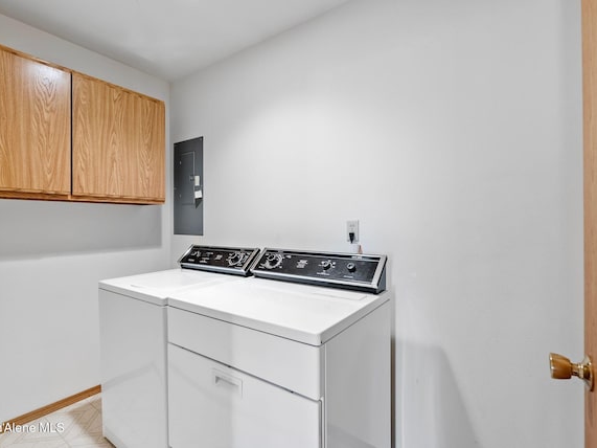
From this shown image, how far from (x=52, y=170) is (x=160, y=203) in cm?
77

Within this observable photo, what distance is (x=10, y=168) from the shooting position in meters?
1.68

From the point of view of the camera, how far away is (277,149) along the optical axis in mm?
2054

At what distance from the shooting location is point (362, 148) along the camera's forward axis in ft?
5.63

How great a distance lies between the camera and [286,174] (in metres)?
2.01

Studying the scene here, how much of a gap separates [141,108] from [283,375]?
2.20 m

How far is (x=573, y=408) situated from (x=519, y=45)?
56.7 inches

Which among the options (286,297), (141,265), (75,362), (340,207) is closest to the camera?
(286,297)

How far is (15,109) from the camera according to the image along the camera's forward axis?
66.7 inches

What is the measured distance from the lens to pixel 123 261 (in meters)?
2.46

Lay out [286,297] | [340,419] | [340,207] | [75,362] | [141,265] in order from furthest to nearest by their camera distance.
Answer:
[141,265]
[75,362]
[340,207]
[286,297]
[340,419]

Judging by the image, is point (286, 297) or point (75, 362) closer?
point (286, 297)

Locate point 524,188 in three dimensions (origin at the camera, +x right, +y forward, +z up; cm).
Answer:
(93, 130, 14)

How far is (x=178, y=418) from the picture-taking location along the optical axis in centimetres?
136

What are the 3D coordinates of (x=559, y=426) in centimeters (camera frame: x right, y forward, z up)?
(101, 122, -78)

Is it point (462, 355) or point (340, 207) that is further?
point (340, 207)

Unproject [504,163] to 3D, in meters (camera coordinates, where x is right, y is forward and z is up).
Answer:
(0.87, 1.34, 0.26)

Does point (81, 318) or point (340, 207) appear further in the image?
point (81, 318)

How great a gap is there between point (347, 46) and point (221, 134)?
3.66 feet

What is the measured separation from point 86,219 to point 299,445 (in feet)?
7.03

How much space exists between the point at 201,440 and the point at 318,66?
6.56ft

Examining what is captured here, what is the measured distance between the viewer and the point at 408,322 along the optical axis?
157 cm

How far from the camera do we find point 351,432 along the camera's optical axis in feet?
3.77
